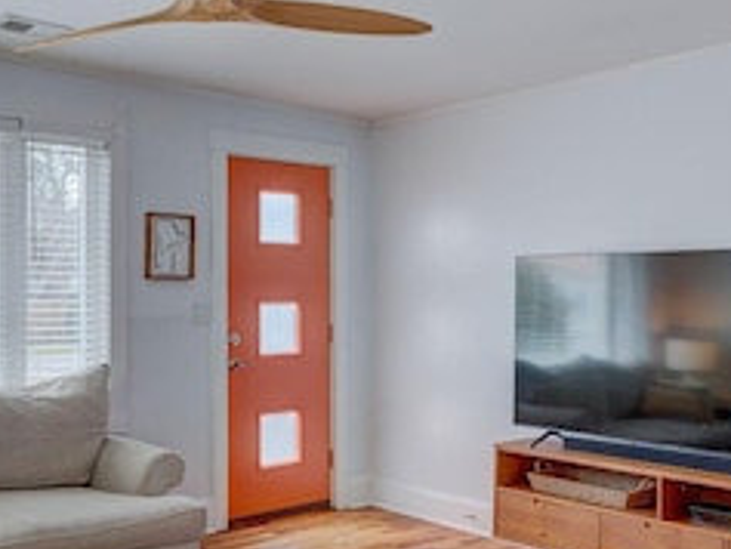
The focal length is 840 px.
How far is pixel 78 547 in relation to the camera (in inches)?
107

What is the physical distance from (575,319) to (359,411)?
1.57 m

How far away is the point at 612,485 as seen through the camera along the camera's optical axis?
3868 millimetres

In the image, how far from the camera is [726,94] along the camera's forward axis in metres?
4.02

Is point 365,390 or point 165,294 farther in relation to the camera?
point 365,390

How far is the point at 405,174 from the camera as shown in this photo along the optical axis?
5.12 metres

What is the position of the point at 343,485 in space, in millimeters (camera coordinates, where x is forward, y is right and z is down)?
(5004, -169, 1265)

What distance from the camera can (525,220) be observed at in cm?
459

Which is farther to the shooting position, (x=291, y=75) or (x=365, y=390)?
(x=365, y=390)

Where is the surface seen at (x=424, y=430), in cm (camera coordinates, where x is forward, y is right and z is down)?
(495, 29, 91)

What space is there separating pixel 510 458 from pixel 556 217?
4.02ft

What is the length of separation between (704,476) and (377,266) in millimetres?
2240

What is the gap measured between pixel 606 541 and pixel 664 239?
4.52ft

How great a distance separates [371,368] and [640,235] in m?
1.73

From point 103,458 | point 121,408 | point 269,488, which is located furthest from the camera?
point 269,488

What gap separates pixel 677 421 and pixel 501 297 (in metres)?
1.15

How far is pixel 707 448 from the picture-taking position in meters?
3.69

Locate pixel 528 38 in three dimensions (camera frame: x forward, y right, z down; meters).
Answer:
(3.76, 0.63, -0.97)

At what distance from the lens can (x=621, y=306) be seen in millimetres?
3944

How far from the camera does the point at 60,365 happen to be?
377 cm

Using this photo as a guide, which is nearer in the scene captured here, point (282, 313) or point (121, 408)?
point (121, 408)

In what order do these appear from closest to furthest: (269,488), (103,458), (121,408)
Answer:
(103,458), (121,408), (269,488)

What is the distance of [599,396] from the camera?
4.00m
